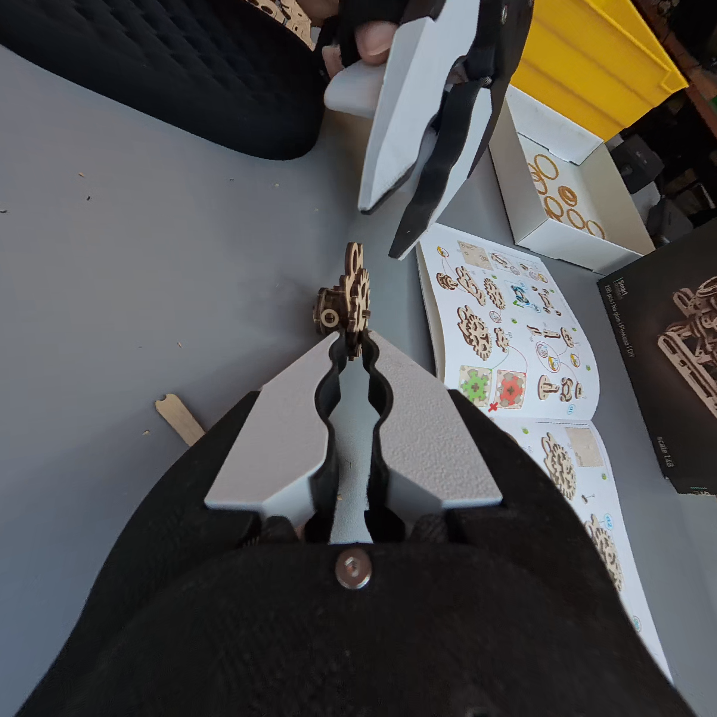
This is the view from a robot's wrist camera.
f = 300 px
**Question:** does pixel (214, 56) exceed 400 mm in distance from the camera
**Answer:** no

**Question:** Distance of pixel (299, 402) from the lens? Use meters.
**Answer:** 0.091 m

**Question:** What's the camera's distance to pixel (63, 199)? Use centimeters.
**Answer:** 13.9 cm

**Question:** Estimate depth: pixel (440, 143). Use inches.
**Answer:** 6.3 in

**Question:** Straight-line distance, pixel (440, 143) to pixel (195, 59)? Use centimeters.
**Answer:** 15.2 cm

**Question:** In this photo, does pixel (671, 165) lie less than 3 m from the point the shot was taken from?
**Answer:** yes

